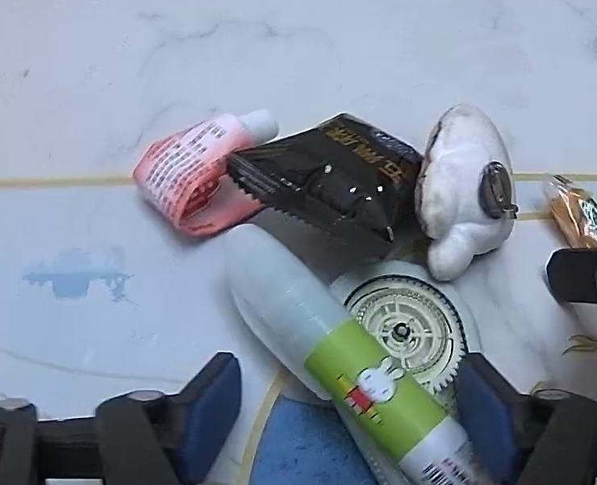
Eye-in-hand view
- How far is the pink tube at (194, 168) located from the round pale tape dispenser at (408, 329) (inches)? Tell me briefly.
- Estimated: 3 inches.
- depth of the round pale tape dispenser at (408, 329)
(in inches) Tell me briefly.
- Looks like 7 inches.
- Figure out whether the pink tube at (194, 168) or the surface at (510, 240) is nearer the camera. Tell me briefly.
- The pink tube at (194, 168), it seems.
- Now find how far the green rabbit label at (356, 378) is from the surface at (158, 258). (in inches) Answer in a sentence.
- That's roughly 3 inches.
- How much distance lies between the surface at (110, 390) and the surface at (363, 428), point to point (inches)? Tell me briefly.
- Around 3 inches, point to point.
- what is distance of the green rabbit label at (356, 378) to the camera
(in inches) Answer in a sentence.
- The depth is 6 inches.
- Camera distance of the surface at (480, 137) (inches)? Answer in a sentence.
- It's 7 inches away.
- how far away is the surface at (110, 390) from the camera in this shot
(in inches) Tell me briefly.
- Close to 7 inches.
